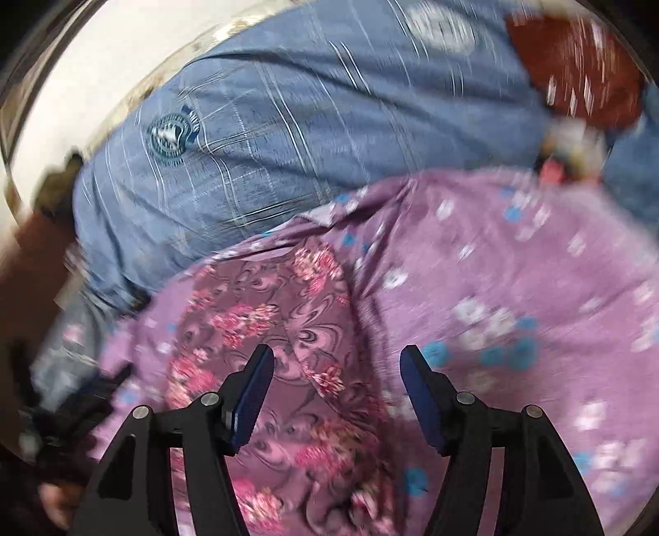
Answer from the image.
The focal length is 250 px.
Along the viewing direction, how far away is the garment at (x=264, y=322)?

22.3 centimetres.

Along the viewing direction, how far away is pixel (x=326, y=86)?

31.2 centimetres.

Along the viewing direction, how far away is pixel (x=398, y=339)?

20.8 centimetres.

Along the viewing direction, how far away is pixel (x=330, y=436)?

13.8 centimetres.

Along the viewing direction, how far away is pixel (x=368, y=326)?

22.2 centimetres.

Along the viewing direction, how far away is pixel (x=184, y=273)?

45.8 centimetres.

